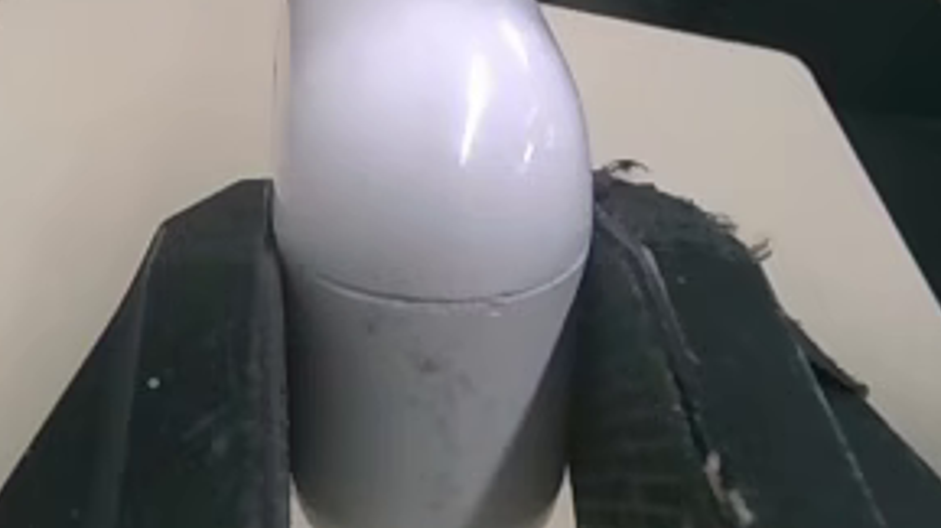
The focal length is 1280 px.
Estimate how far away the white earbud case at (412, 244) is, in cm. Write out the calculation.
Real size ≈ 1.9 cm
Endpoints: (278, 244), (587, 244)
Apparent size = 587 − 278 = 309 px
Depth = focal length × real size / apparent size = 1280 × 1.9 / 309 = 7.9 cm
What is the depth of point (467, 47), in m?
0.08
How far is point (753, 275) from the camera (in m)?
0.07
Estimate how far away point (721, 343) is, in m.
0.07
